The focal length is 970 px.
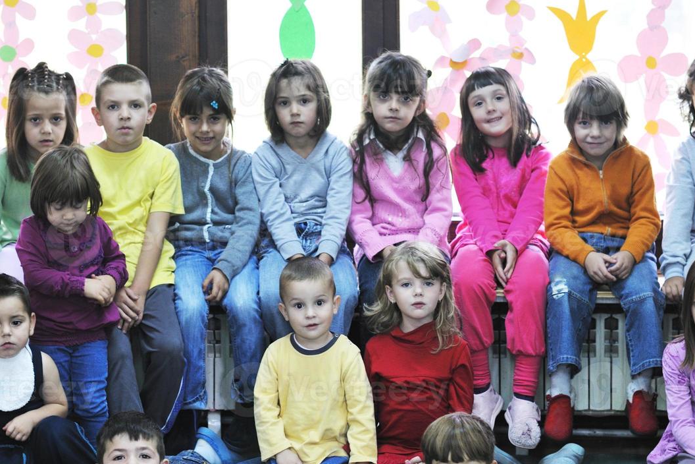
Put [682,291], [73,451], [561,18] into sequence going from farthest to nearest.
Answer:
[561,18]
[682,291]
[73,451]

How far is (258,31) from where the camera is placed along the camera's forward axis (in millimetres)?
3380

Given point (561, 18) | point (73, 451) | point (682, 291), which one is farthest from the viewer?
point (561, 18)

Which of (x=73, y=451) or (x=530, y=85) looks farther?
(x=530, y=85)

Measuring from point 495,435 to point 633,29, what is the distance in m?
1.45

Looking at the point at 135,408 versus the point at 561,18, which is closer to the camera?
the point at 135,408

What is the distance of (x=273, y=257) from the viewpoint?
2.88 meters

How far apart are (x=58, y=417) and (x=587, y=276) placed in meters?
1.51

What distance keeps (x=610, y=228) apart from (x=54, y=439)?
5.57ft

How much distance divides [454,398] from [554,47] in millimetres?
1411

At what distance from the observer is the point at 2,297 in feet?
7.88

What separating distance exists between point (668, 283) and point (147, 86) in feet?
5.38

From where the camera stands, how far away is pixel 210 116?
2.95 m

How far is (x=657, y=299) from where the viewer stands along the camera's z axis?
278 centimetres

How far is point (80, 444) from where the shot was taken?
92.8 inches

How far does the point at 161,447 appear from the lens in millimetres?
2128

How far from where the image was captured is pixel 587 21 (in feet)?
10.9

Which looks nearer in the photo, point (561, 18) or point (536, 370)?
point (536, 370)

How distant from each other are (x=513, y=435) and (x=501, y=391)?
19 cm

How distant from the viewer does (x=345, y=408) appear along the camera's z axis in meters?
2.47

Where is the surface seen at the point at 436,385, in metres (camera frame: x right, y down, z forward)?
(0.23, 0.39, 2.49)

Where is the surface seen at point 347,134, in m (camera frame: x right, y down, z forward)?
(0.00, -0.34, 3.39)

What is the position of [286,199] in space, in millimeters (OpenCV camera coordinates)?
(-190, -101, 3014)
